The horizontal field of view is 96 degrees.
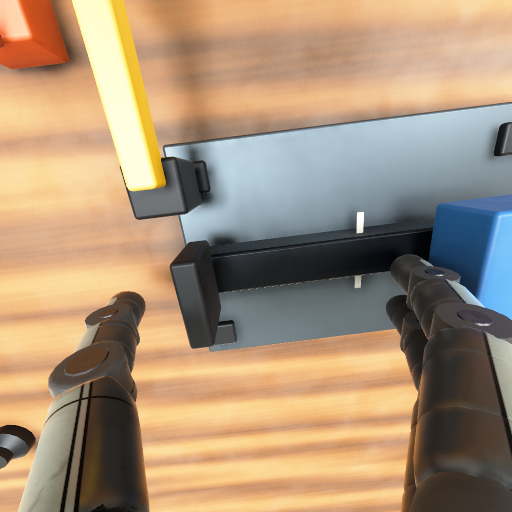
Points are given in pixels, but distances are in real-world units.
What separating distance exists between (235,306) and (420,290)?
0.12 meters

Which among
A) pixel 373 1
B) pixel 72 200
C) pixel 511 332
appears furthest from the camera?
pixel 72 200

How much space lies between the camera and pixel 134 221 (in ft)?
0.52

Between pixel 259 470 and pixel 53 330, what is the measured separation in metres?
0.26

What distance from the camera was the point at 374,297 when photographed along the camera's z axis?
0.560 ft

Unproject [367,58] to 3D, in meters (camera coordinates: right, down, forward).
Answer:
(0.065, -0.115, 0.134)

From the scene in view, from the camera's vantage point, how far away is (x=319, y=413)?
0.23 metres

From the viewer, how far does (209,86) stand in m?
0.14

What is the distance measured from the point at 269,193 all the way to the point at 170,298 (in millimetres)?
111

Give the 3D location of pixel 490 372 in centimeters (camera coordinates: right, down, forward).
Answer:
(4.7, 2.3, 4.6)

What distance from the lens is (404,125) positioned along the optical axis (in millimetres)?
133

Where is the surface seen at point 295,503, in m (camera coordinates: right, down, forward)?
(0.048, 0.303, 0.282)

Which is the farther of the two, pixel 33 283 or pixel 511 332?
pixel 33 283

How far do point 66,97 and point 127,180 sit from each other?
9.9 cm

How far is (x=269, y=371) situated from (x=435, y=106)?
23.2 centimetres

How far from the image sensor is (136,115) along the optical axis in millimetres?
82

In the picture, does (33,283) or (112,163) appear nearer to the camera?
(112,163)

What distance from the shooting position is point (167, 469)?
250 mm

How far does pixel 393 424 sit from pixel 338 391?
0.267ft

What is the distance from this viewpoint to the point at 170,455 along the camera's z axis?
0.796 ft

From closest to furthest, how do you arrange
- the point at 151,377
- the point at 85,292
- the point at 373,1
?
the point at 373,1 → the point at 85,292 → the point at 151,377

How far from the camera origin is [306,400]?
22.4 cm

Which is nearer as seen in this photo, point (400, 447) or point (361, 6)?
point (361, 6)
